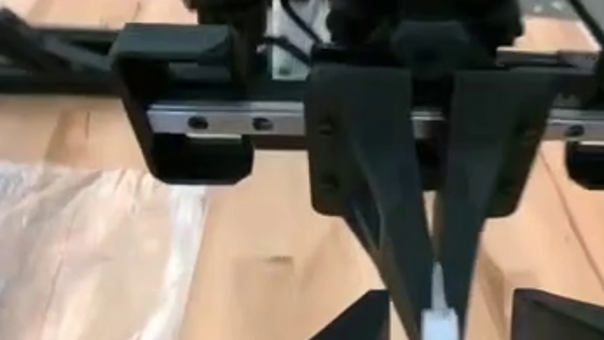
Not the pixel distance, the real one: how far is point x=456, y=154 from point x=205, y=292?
247mm
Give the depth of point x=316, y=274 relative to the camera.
372mm
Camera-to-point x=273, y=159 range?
454mm
